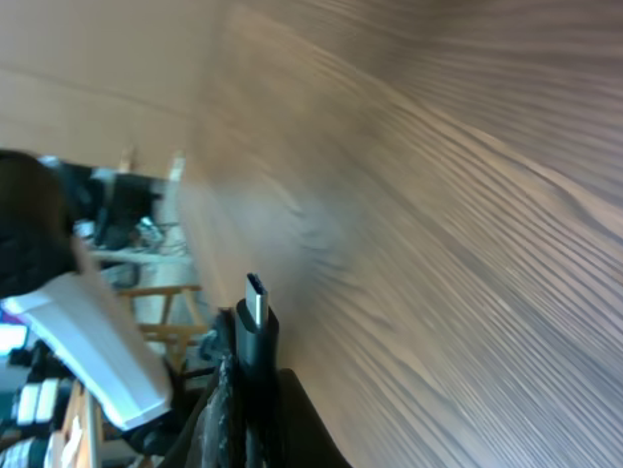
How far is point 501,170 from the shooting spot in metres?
0.305

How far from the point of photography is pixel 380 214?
392 millimetres

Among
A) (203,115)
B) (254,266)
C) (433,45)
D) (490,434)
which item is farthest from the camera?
(203,115)

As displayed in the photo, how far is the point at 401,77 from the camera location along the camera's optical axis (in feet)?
1.277

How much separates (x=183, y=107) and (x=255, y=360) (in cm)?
88.1

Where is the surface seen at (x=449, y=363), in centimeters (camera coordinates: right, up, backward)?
(9.8, -9.3, -32.0)

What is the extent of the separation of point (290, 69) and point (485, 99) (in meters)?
0.296

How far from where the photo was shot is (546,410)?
265mm

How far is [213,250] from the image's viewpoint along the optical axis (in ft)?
2.233

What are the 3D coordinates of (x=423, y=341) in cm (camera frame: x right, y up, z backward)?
(8.4, -8.2, -34.0)

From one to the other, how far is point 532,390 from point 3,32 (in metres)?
0.930

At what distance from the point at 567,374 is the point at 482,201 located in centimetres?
11.8

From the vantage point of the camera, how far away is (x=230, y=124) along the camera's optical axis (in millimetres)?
683

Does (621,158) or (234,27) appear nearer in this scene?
(621,158)

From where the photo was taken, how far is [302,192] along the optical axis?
49.6 centimetres

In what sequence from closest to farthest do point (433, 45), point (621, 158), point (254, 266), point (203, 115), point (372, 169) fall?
point (621, 158), point (433, 45), point (372, 169), point (254, 266), point (203, 115)

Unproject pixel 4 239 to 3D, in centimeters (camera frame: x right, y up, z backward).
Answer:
(-18.0, -0.4, -23.5)

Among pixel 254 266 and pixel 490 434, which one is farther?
pixel 254 266

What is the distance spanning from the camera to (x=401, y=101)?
0.386 meters

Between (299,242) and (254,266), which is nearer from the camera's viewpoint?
(299,242)

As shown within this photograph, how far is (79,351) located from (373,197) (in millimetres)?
284

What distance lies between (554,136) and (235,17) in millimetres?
606

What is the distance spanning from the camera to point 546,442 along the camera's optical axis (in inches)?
10.34
